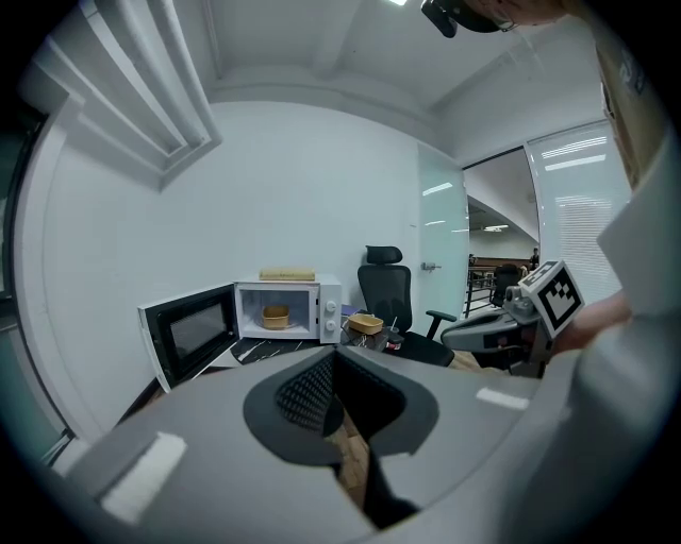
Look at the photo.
point x=246, y=181 camera range: 1.031 metres
point x=434, y=301 observed depth: 1.652 metres
point x=303, y=192 depth from viewpoint: 1.171 metres
depth to point x=300, y=278: 0.617 metres
point x=209, y=189 camera depth: 0.950 metres
depth reading for point x=252, y=133: 0.999 metres
